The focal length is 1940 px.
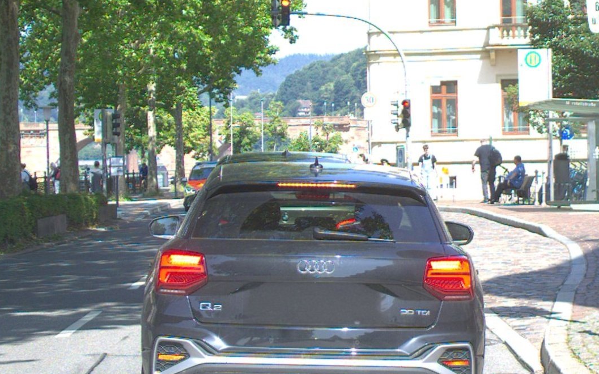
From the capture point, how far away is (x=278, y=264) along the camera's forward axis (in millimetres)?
9589

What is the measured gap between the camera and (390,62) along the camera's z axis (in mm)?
73992

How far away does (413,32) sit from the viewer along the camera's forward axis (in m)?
73.7

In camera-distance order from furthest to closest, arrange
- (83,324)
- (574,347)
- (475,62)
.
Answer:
(475,62) > (83,324) > (574,347)

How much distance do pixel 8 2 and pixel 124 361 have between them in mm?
32316

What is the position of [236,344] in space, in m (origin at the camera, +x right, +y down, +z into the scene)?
(-0.31, 0.77, 9.49)

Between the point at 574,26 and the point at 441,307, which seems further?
the point at 574,26

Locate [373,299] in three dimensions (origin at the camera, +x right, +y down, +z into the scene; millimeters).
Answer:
(370, 557, 9646)

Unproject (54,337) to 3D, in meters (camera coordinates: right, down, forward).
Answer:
(-2.09, 1.27, 16.59)

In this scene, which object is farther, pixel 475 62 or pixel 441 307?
pixel 475 62

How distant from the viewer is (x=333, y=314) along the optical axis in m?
9.53

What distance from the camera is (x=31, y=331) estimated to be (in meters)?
17.3

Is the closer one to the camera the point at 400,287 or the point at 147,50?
the point at 400,287

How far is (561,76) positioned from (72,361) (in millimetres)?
33386

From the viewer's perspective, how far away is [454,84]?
2335 inches

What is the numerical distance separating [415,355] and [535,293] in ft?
37.2

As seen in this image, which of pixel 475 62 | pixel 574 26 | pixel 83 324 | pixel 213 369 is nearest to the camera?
pixel 213 369

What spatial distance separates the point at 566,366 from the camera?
13.5 meters

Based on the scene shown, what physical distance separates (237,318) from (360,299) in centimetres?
62

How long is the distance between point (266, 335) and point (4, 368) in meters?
5.36

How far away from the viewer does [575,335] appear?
14958 millimetres

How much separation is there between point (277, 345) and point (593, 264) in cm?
1605

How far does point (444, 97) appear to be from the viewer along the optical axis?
2895 inches
